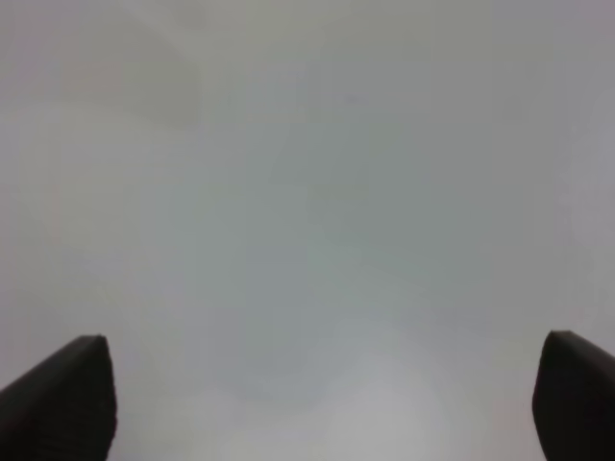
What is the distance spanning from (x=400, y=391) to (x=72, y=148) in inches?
6.37

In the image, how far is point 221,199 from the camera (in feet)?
0.68

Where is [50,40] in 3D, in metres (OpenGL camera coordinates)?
(-0.081, 0.059, -0.181)

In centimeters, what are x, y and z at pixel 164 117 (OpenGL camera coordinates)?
(-4.9, 3.9, -19.4)

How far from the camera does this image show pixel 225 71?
0.19m

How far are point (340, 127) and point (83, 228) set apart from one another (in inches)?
3.81

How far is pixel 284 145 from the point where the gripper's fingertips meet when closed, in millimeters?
101

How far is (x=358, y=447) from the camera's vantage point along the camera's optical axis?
26.0 centimetres

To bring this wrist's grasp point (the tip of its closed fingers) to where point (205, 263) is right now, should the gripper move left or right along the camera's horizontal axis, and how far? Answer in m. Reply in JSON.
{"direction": "left", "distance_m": 0.043}

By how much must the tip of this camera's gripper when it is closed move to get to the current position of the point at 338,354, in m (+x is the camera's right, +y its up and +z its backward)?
(0.007, -0.020, -0.117)

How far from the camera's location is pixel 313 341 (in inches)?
9.31

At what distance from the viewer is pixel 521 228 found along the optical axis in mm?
227

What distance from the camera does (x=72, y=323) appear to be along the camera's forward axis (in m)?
0.22

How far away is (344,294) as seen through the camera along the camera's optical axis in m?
0.23

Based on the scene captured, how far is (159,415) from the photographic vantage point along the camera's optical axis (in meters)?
0.24

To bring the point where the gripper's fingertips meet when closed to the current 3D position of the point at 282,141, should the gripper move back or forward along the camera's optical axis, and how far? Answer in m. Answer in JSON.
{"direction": "forward", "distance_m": 0.078}

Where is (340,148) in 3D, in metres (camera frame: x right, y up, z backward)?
(0.010, 0.030, -0.206)

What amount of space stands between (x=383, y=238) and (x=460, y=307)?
4.7cm

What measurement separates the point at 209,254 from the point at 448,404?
0.413 feet

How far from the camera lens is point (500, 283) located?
0.24 meters

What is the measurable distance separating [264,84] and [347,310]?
0.09 meters

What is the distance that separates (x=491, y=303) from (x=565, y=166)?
61 mm
